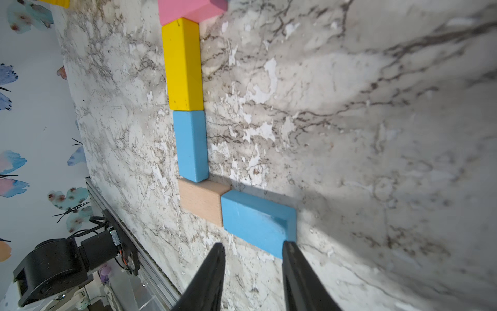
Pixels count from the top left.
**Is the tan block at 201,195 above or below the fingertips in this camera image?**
Above.

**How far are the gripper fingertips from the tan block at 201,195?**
7.4 cm.

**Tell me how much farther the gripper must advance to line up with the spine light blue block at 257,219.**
2.4 cm.

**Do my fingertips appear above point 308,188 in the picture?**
No.

